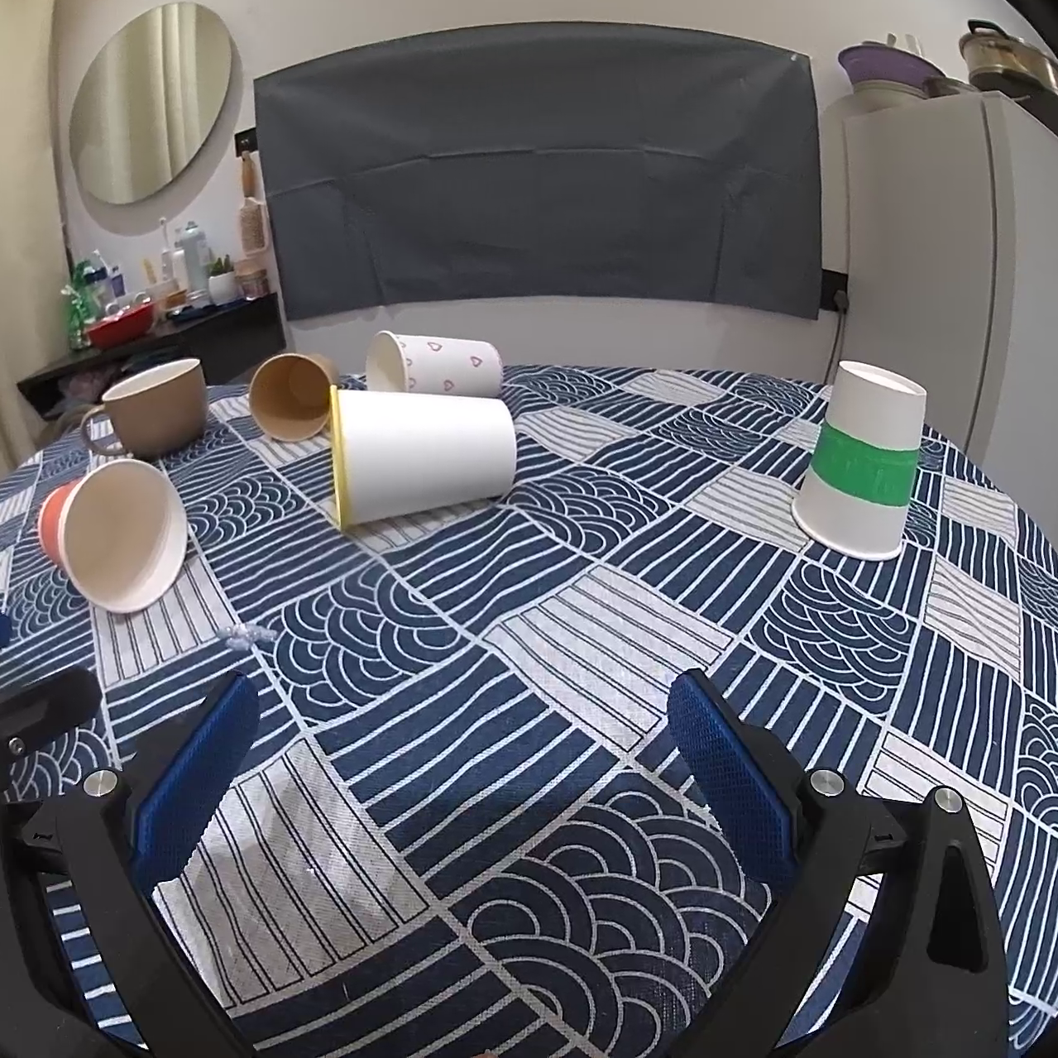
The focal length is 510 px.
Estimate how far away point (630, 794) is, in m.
0.133
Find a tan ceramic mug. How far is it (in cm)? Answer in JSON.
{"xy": [157, 409], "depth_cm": 36.7}
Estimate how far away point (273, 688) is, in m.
0.180
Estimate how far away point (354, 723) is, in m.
0.165
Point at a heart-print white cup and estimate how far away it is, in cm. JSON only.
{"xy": [438, 366], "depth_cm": 35.1}
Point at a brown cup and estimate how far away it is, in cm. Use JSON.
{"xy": [289, 397], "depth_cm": 39.9}
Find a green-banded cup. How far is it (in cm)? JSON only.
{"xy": [864, 471], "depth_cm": 19.1}
